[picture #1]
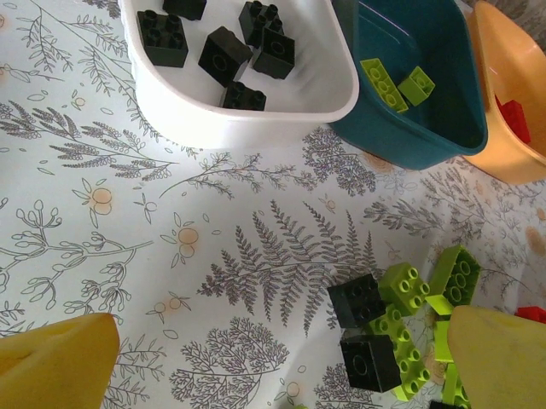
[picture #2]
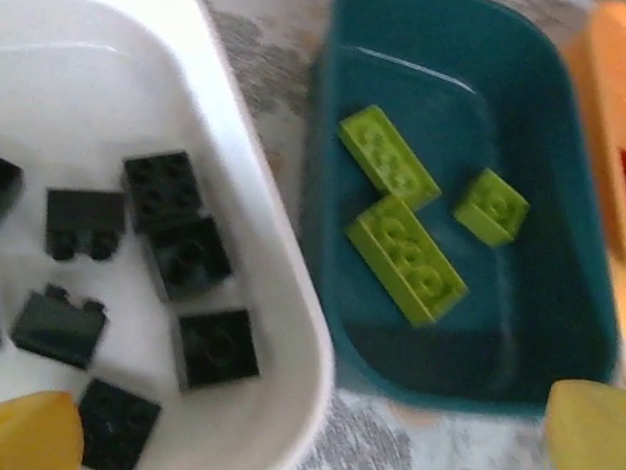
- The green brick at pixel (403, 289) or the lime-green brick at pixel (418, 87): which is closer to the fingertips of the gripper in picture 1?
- The green brick
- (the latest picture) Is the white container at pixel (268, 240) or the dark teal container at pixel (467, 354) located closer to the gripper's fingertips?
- The white container
